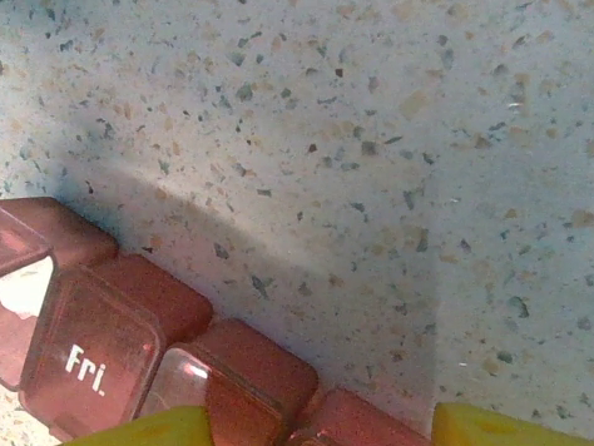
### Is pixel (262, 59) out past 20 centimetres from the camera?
no

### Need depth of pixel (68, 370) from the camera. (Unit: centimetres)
The camera is 10.3 centimetres from pixel (68, 370).

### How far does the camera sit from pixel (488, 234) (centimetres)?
Estimated at 9.1 centimetres.

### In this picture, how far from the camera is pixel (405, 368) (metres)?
Its depth is about 0.100 metres.

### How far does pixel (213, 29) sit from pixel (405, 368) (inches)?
roughly 3.2 inches

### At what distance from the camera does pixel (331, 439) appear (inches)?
3.4 inches, roughly.

